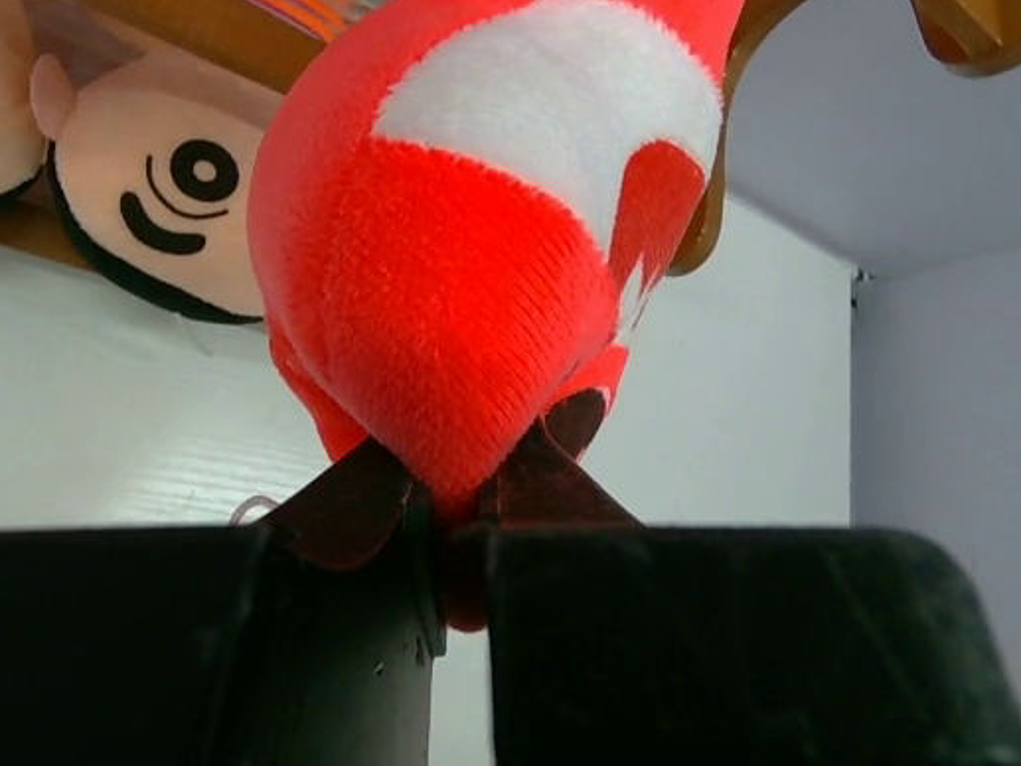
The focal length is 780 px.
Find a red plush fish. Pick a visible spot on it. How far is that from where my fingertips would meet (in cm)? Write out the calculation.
Where the fingertips would meet: pixel (472, 387), depth: about 14.9 cm
Red plush fish: pixel (482, 172), depth: about 10.1 cm
Forward = object depth - fingertip depth = 10.1 - 14.9 = -4.8 cm
Right of the fingertips: about 0.3 cm
Down from the fingertips: about -3.3 cm
Total distance = sqrt(forward^2 + right^2 + down^2) = sqrt((-4.8)^2 + 0.3^2 + (-3.3)^2) = 5.8 cm
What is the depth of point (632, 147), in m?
0.12
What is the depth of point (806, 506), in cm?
61.0
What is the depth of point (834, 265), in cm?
70.0
